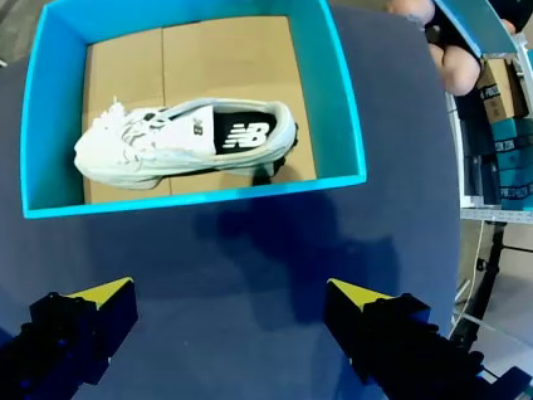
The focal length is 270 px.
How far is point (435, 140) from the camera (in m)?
0.377
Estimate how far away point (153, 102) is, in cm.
37.4
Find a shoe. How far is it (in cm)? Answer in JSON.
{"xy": [131, 149], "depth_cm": 28.5}
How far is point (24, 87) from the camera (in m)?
0.383
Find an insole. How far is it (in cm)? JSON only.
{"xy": [240, 132], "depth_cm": 32.8}
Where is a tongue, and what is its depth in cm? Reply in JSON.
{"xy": [190, 132], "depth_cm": 26.9}
